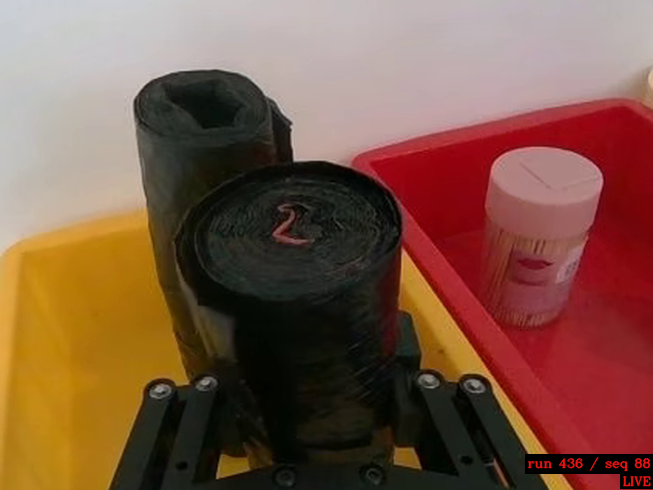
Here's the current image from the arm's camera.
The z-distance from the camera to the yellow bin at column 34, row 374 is 0.257 metres.
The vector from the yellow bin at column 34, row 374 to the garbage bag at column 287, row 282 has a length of 0.182 metres.
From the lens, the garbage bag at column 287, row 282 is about 0.129 metres away.
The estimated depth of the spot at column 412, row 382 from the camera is 0.157 metres.
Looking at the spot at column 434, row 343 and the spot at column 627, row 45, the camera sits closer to the spot at column 434, row 343.
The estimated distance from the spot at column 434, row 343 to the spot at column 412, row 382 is 0.081 metres.
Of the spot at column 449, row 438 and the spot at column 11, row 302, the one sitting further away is the spot at column 11, row 302.
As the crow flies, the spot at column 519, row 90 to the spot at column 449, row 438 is 0.282 metres.
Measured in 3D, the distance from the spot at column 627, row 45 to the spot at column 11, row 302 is 0.377 metres.
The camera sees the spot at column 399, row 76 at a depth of 0.335 metres.
